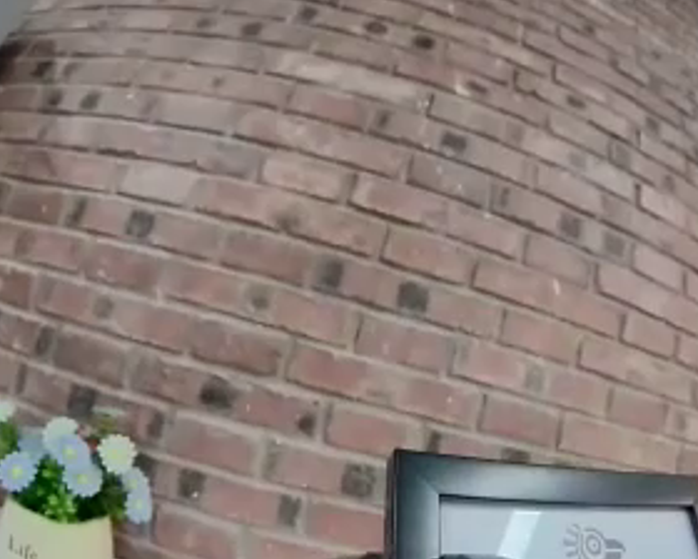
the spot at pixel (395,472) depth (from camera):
10.5 centimeters
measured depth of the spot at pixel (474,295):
46.1 centimeters
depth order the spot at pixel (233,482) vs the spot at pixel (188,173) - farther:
the spot at pixel (188,173)
